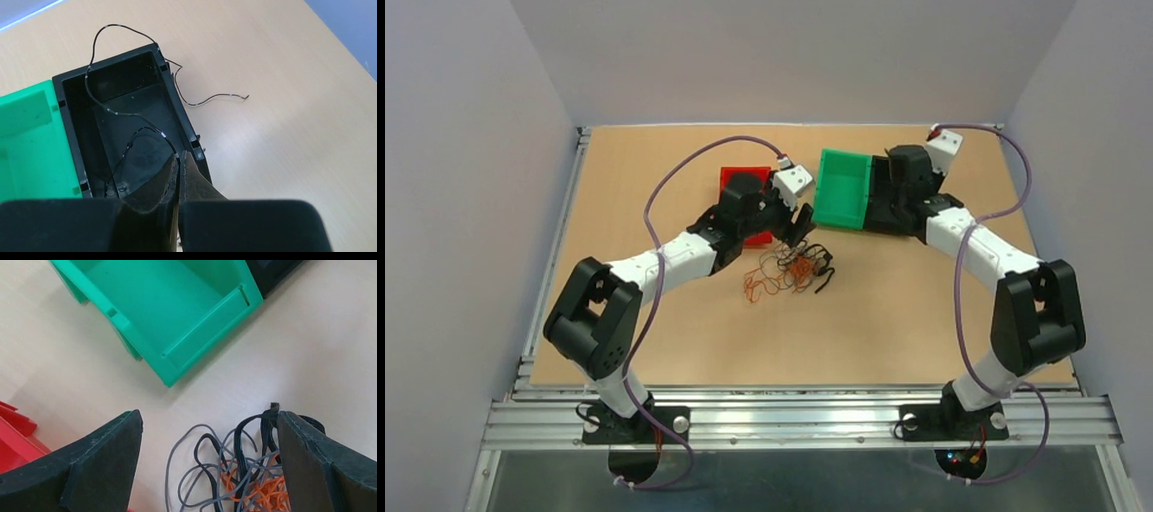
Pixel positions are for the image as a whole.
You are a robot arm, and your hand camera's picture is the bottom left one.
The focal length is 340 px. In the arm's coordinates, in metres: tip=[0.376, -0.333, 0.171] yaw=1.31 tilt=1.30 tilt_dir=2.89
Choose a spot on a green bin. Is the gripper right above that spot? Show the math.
Green bin: pixel (202, 336)
Where the gripper would land: (222, 468)
Gap right in the picture ≈ -0.015 m
Gap up in the picture ≈ 0.106 m
Picture right, in the arm's axes = (cos(yaw), sin(yaw)) = (cos(1.31), sin(1.31)) = (0.258, 0.966)
Picture up, in the arm's axes = (-sin(yaw), cos(yaw)) = (-0.966, 0.258)
Move = gap right × picture right + gap up × picture up = -0.015 × (0.258, 0.966) + 0.106 × (-0.966, 0.258) = (-0.106, 0.013) m
Target = tip + move = (0.376, -0.333) + (-0.106, 0.013) = (0.270, -0.320) m
Length of the move = √((-0.106)² + 0.013²) = 0.107 m
Lined up (within 0.02 m)? 0.107 ≥ 0.02, so no
